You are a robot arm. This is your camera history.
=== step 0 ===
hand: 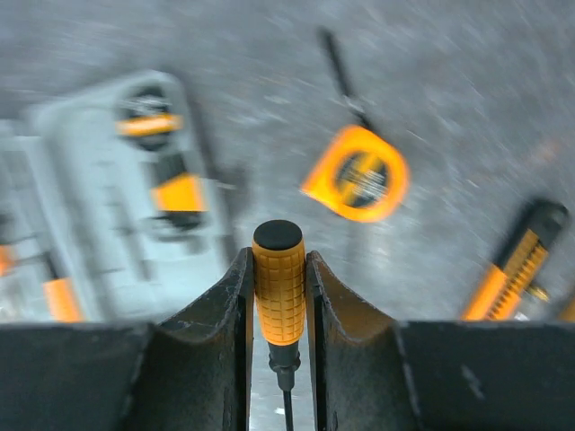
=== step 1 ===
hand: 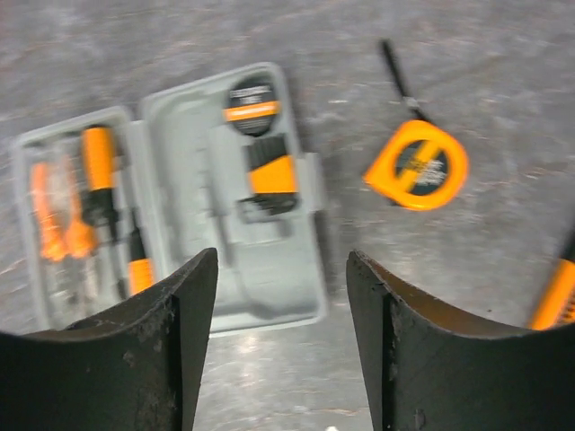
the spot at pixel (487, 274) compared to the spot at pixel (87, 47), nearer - The spot at pixel (487, 274).
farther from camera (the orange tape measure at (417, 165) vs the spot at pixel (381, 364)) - The orange tape measure at (417, 165).
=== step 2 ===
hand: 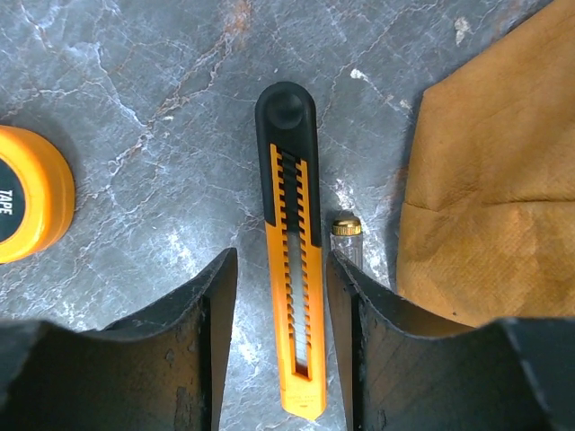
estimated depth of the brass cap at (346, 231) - 154mm.
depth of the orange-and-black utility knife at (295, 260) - 155mm.
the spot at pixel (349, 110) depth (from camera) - 157mm.
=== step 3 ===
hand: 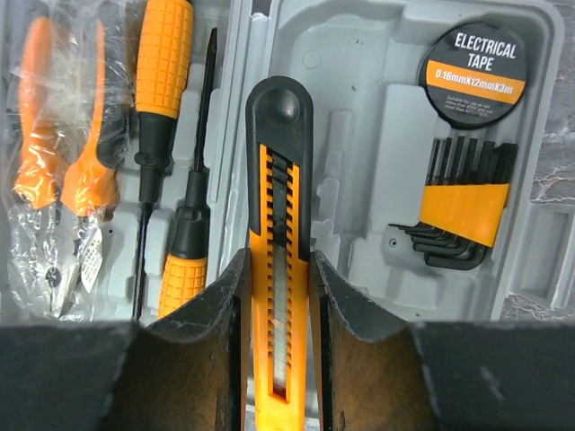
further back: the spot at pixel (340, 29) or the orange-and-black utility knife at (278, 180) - The spot at pixel (340, 29).
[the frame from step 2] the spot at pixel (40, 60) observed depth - 151mm.
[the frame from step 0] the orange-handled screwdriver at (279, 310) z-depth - 144mm.
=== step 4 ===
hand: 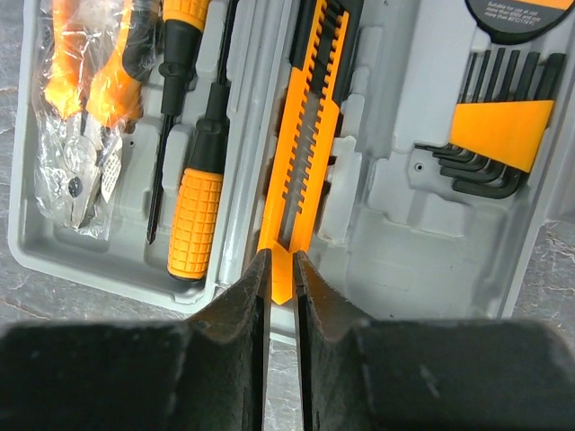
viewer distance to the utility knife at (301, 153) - 156mm.
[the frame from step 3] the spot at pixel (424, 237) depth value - 164mm.
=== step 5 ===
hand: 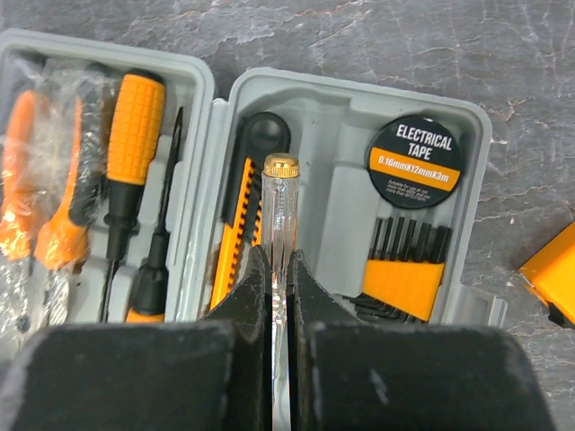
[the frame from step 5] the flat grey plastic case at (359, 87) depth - 160mm.
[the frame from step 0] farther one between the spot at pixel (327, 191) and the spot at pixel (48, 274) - The spot at pixel (48, 274).
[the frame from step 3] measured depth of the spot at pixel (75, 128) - 163mm.
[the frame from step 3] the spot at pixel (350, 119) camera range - 168mm.
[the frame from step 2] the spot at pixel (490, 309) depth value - 129mm.
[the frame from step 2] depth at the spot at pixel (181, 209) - 164mm.
